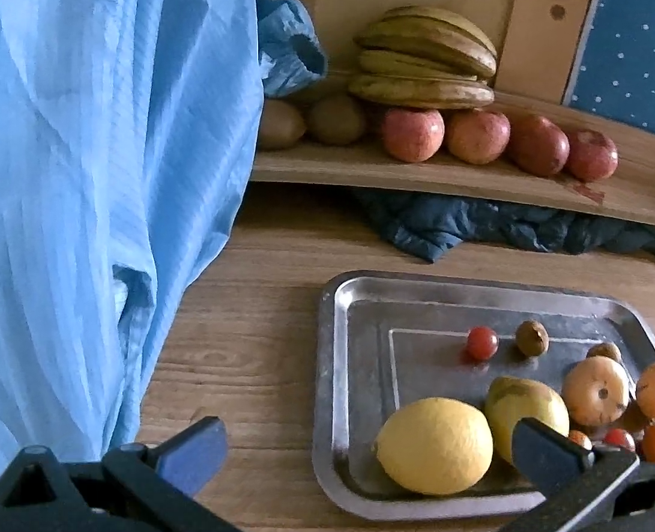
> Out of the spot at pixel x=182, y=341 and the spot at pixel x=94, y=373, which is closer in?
spot at pixel x=94, y=373
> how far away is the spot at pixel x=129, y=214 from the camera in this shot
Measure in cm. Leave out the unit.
22.8
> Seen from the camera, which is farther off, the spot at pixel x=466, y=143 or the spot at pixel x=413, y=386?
spot at pixel x=466, y=143
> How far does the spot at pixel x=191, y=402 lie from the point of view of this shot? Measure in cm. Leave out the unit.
27.0
